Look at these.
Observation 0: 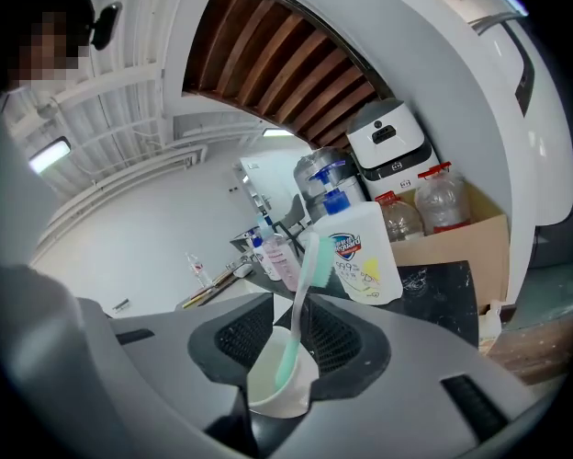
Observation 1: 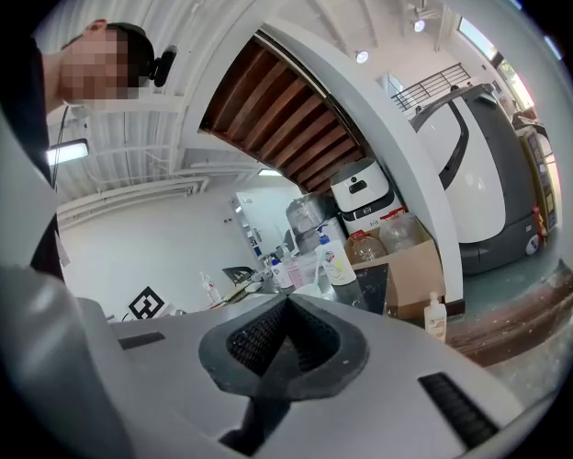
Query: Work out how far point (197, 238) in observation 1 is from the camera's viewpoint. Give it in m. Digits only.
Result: 2.26
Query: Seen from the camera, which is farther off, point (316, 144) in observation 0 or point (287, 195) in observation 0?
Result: point (287, 195) in observation 0
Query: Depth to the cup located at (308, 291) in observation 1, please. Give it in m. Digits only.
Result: 0.33
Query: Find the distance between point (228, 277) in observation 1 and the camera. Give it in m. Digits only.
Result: 2.39
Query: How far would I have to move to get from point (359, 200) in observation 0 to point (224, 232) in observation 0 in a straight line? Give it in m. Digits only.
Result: 2.19
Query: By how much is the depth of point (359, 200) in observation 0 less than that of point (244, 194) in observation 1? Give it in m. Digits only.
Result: 2.35
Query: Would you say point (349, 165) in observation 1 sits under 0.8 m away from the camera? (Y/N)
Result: N.
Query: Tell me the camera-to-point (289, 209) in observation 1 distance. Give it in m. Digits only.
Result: 1.78
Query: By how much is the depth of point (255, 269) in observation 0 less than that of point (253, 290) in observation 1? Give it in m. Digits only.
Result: 0.14
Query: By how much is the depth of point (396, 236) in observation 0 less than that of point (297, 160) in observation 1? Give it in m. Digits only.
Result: 1.52
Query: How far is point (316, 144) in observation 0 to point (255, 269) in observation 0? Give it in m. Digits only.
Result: 2.24
